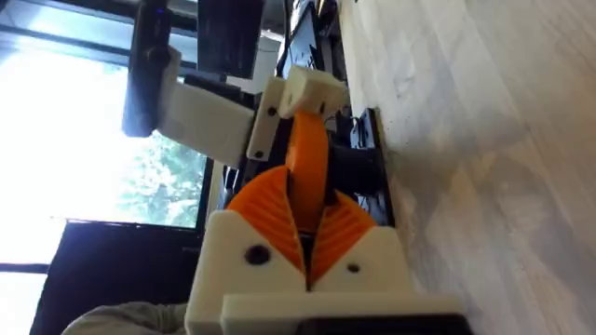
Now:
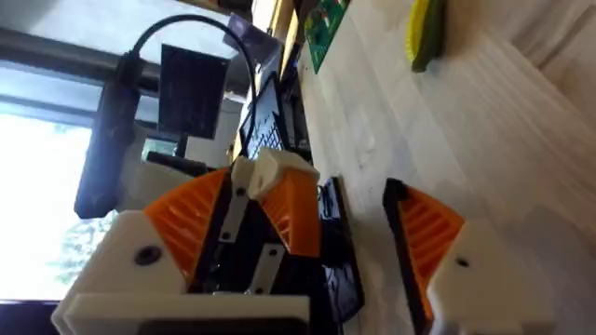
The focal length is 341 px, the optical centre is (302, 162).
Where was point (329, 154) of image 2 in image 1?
[366, 85]
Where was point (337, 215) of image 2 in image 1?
[372, 145]
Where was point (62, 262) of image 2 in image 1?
[119, 194]
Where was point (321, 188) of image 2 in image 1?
[357, 120]
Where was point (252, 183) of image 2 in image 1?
[283, 101]
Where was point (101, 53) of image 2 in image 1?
out of view
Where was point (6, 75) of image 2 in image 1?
[54, 16]
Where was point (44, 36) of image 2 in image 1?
out of view
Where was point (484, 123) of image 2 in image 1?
[538, 38]
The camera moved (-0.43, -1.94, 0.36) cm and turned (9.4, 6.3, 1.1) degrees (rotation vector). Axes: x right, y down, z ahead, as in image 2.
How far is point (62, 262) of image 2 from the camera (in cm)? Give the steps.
In image 1: (119, 194)
Lens distortion: small
Without the rotation = (119, 194) rotated by (-9.4, -6.3, -1.1) degrees = (62, 261)
Disparity in y = 261 - 262 = -1 px, too small to triangulate
Depth ≈ 281.0 cm
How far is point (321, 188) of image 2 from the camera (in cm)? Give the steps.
In image 1: (357, 120)
Lens distortion: small
Without the rotation = (357, 120) rotated by (-9.4, -6.3, -1.1) degrees = (318, 176)
Disparity in y = 176 - 188 = -12 px
Pixels from centre = 176 - 162 = 14 px
Depth = (focal length * move down - pixels from centre * move ahead) / disparity = (341 * (-1.94) - 14 * 0.36) / (-12) = (-661.54 - 5.04) / (-12) = -666.58 / (-12) = 55.5 cm
